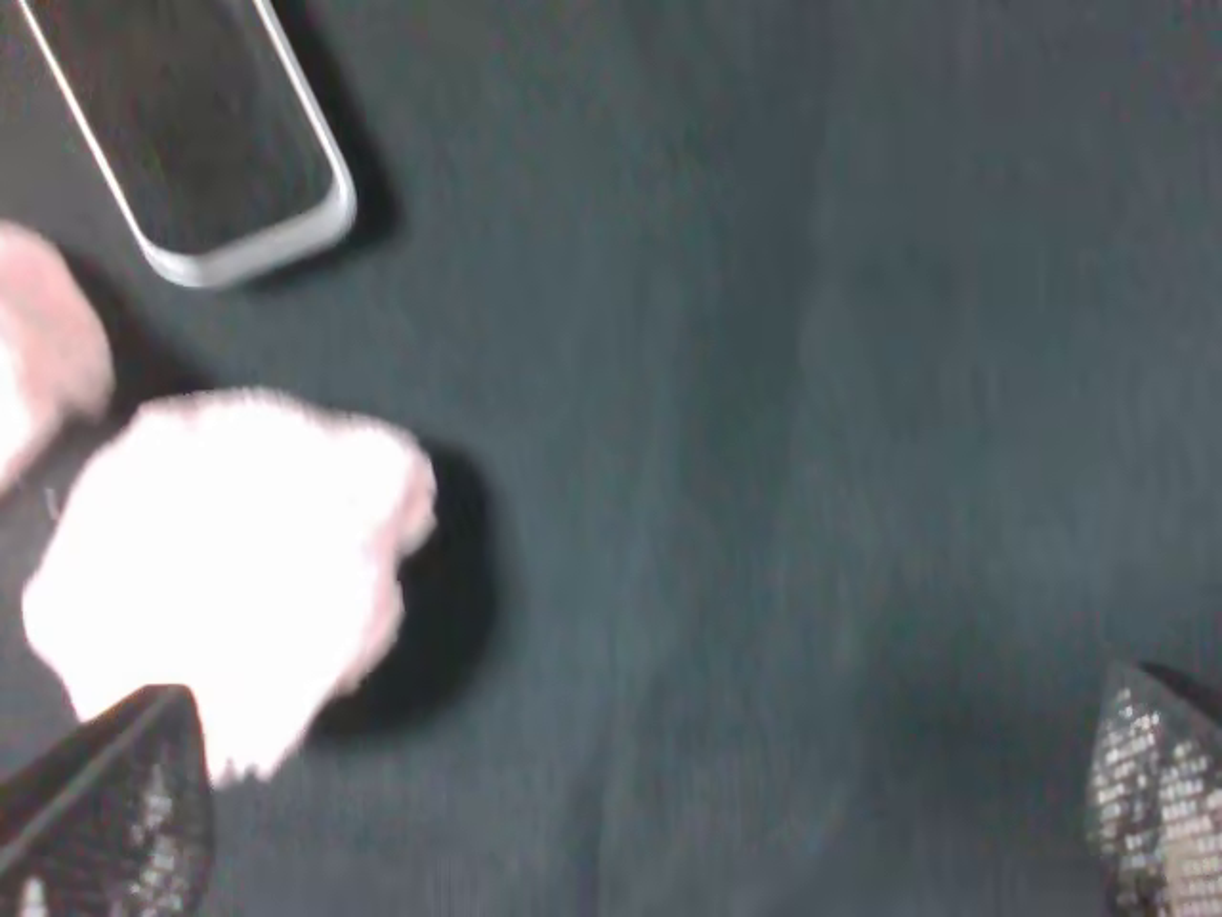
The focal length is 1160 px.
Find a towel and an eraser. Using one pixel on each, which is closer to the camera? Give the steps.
Towel: at (231, 575), depth: about 28.5 cm
Eraser: at (191, 136), depth: about 33.2 cm
Compare the depths: 28.5 < 33.2
Closer: towel
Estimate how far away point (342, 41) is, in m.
0.34
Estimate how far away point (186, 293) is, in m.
0.34
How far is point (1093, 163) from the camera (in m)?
0.38
